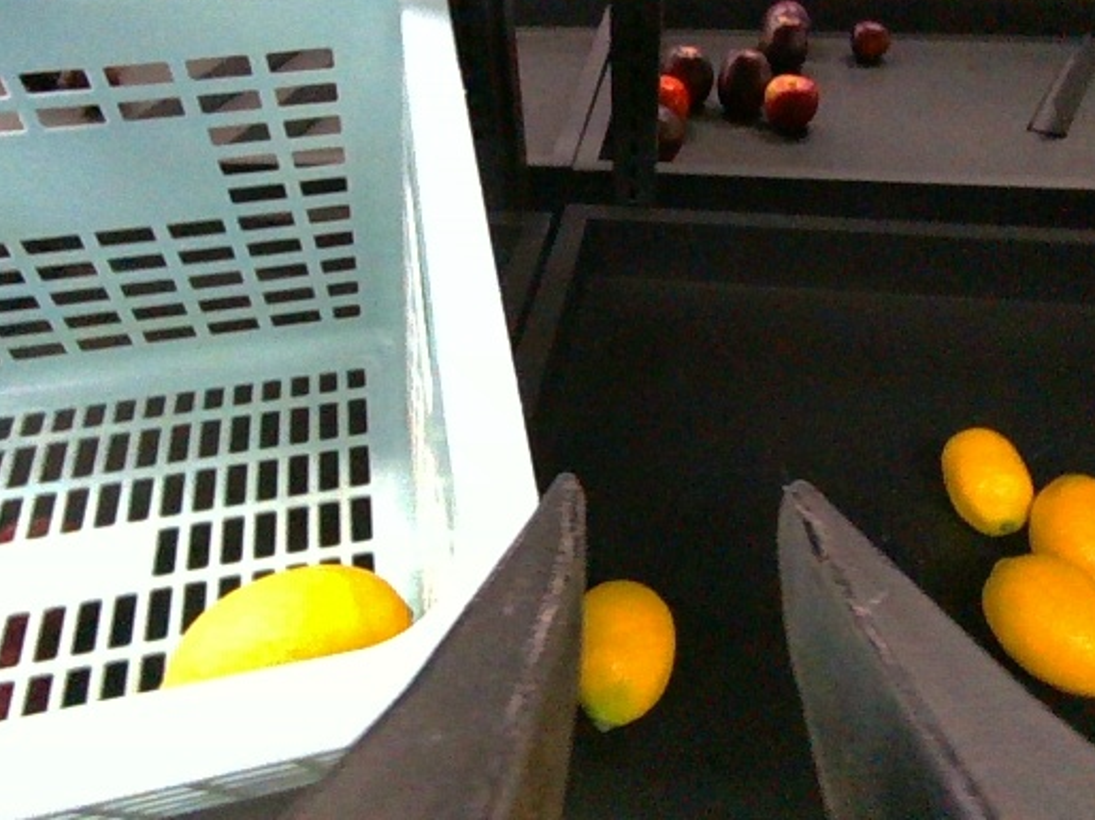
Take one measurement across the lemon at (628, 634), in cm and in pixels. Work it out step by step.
Actual span ~ 7.8 cm
Edge pixels: (624, 722), (631, 581)
Apparent span = sqrt((631 - 624)**2 + (722 - 581)**2) = 141 px
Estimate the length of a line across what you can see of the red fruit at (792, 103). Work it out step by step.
Actual span ~ 7.8 cm
Edge pixels: (792, 75), (792, 133)
Apparent span = 133 - 75 = 58 px
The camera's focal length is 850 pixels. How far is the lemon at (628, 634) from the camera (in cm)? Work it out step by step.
Distance = focal length * actual span / apparent span = 850 * 7.8 / 141 = 47.0 cm
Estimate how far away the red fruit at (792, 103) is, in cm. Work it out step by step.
Distance = focal length * actual span / apparent span = 850 * 7.8 / 58 = 114.3 cm
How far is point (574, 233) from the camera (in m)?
0.837
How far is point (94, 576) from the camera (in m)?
0.354
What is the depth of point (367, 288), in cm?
41.5
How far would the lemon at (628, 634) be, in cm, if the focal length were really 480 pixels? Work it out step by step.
Distance = focal length * actual span / apparent span = 480 * 7.8 / 141 = 26.6 cm
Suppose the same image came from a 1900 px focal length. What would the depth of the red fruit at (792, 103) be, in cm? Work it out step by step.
Distance = focal length * actual span / apparent span = 1900 * 7.8 / 58 = 255.5 cm
